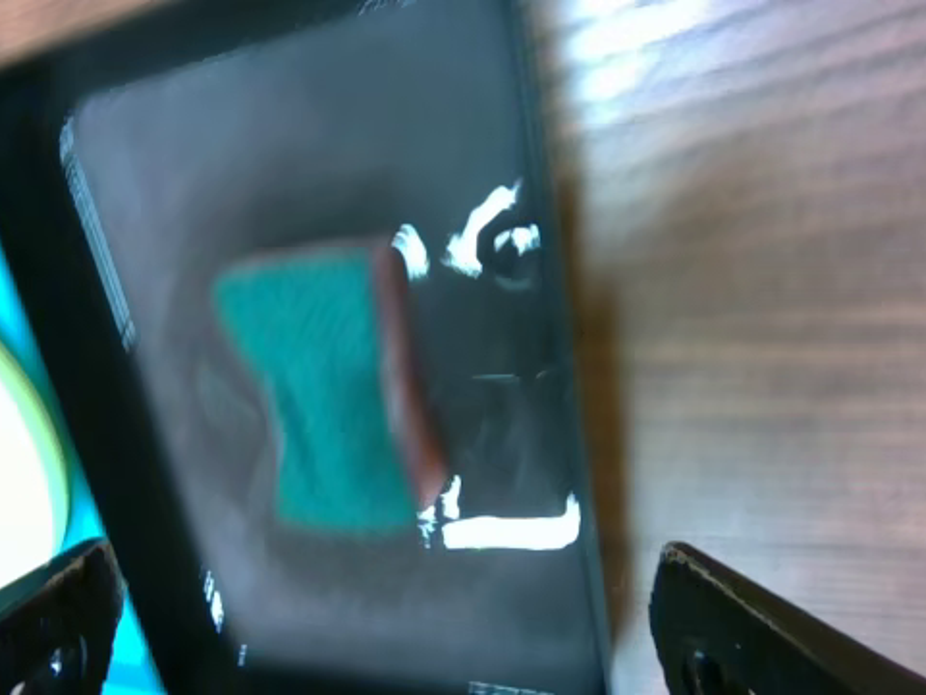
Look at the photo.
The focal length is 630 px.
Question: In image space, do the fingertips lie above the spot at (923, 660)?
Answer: yes

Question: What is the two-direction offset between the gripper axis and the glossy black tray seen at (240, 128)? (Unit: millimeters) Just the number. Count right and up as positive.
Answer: [-48, 50]

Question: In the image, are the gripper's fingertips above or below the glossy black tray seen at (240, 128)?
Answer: below

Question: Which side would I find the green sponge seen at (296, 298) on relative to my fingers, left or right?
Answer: left

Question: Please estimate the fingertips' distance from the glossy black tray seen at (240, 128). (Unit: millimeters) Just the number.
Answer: 164

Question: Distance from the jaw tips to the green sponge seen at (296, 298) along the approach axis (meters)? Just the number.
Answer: 0.130

